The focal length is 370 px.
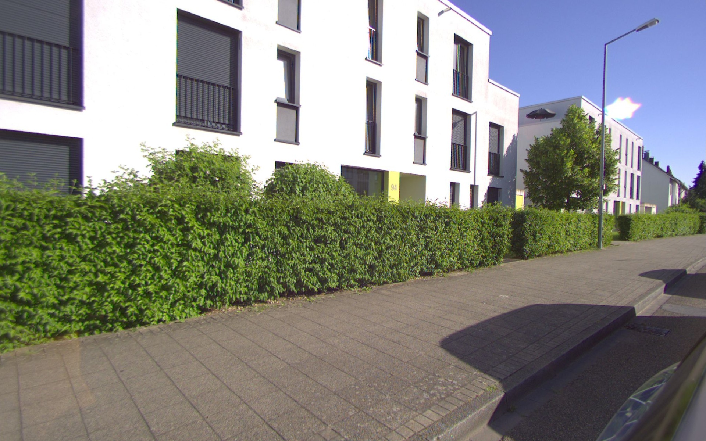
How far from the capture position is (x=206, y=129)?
809 cm

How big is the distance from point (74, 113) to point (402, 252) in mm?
6454

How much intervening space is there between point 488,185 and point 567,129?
510 centimetres

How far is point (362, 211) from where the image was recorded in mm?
6192

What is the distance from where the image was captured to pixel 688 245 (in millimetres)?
17150

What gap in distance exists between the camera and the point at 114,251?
3.94m

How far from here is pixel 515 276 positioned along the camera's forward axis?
25.5 feet

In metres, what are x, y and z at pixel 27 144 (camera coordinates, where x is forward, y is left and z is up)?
(6.28, 5.53, 1.19)

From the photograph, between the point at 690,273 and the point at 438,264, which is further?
the point at 690,273

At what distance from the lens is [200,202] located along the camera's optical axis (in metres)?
4.51

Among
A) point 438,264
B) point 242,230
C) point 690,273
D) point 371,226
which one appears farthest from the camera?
point 690,273

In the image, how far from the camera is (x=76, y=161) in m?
6.71

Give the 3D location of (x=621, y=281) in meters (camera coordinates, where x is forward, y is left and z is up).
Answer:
(7.80, -5.84, -1.34)

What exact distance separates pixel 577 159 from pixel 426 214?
12.9 m

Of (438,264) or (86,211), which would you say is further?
(438,264)

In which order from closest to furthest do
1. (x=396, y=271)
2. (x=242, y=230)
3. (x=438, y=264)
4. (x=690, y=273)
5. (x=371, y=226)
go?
(x=242, y=230) < (x=371, y=226) < (x=396, y=271) < (x=438, y=264) < (x=690, y=273)

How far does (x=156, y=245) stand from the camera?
4.12 m

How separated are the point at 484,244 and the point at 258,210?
632 cm

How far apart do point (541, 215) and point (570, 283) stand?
4.48 m

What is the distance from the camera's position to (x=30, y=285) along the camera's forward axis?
3.49m

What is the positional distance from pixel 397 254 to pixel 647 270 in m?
7.18

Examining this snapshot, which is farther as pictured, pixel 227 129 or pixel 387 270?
pixel 227 129

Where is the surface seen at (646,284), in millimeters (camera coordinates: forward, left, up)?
(7463, -6095, -1347)
